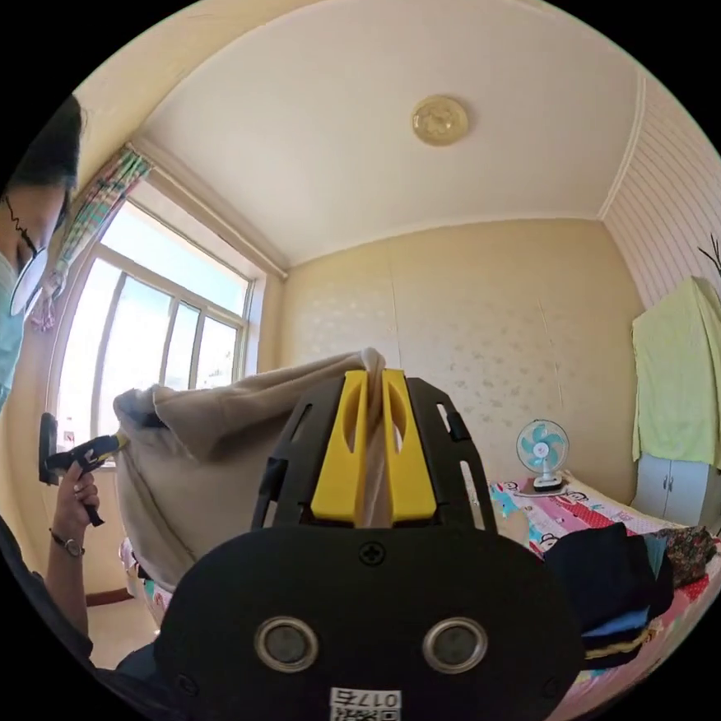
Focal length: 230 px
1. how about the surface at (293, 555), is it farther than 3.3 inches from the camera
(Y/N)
N.
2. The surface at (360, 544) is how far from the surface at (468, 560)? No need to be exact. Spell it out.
One inch.
